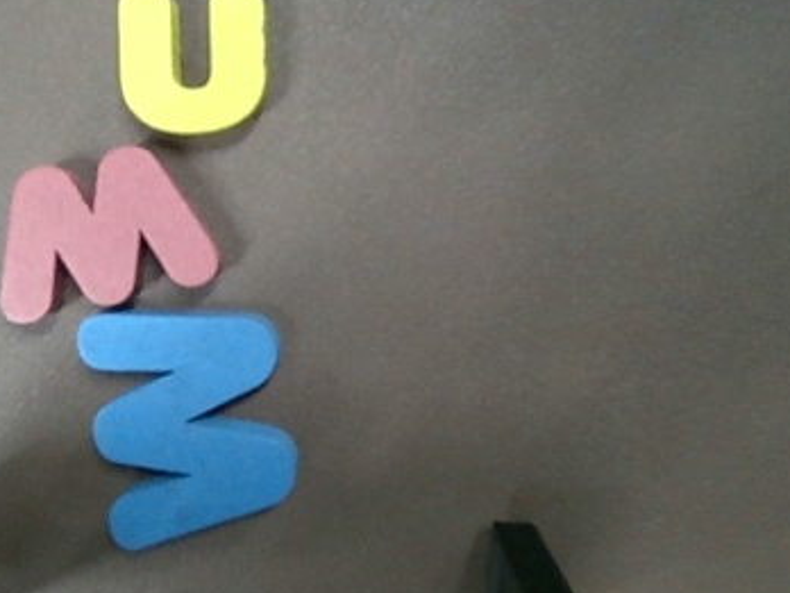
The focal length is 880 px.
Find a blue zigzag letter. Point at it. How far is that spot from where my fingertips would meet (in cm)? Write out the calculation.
Where the fingertips would meet: pixel (231, 565), depth ≈ 16.4 cm
Blue zigzag letter: pixel (230, 466), depth ≈ 13.9 cm
Ahead = object depth - fingertip depth = 13.9 - 16.4 = -2.5 cm
Right of the fingertips ≈ 0.1 cm
Down from the fingertips ≈ -2.5 cm
Total distance = sqrt(ahead^2 + right^2 + down^2) = sqrt((-2.5)^2 + 0.1^2 + (-2.5)^2) = 3.5 cm
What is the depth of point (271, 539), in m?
0.147
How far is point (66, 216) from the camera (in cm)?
14.0
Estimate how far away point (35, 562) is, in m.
0.149
